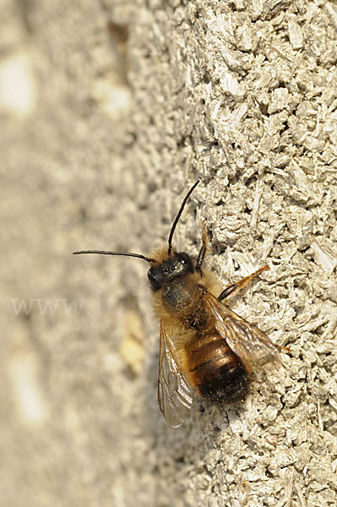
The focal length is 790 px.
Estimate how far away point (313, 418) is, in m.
0.05
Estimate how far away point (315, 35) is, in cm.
4.5
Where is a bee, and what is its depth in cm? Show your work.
Position in the image: (199, 330)
Edges: (186, 195), (223, 406)
Apparent span = sqrt((223 - 186)^2 + (406 - 195)^2) = 214 px
Actual span ≈ 1.3 cm
Depth = focal length * actual span / apparent span = 790 * 1.3 / 214 = 4.8 cm
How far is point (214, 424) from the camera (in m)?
0.05
